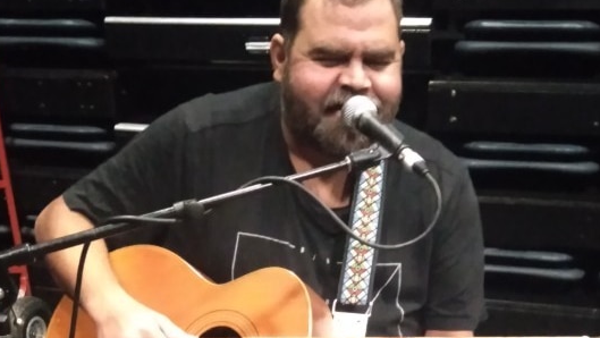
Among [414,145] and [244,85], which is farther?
[244,85]

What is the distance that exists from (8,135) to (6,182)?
17cm

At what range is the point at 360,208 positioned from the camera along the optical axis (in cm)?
139

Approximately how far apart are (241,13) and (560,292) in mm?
1223

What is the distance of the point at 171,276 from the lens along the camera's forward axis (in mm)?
1393

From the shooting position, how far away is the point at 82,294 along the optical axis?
1.37m

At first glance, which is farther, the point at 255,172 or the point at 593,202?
the point at 593,202

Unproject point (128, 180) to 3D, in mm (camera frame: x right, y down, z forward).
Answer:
(-323, 23, 1504)

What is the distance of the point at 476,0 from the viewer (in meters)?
2.01

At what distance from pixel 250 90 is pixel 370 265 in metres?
0.45

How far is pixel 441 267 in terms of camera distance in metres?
1.41

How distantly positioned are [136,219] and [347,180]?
0.52 meters

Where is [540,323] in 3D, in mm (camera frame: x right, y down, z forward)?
(649, 418, 2132)

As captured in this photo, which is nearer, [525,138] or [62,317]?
[62,317]

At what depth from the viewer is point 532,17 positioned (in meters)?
2.06

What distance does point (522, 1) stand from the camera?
1.98 meters

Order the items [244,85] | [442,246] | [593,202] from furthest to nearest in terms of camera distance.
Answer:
[244,85] → [593,202] → [442,246]

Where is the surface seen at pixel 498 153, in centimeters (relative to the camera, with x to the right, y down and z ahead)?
(53, -4, 211)

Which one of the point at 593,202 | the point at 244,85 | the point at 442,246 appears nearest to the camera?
the point at 442,246

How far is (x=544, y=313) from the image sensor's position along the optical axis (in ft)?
6.98

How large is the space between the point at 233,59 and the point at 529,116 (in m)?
0.82

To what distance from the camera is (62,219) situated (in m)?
1.45

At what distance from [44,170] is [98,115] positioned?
27 centimetres
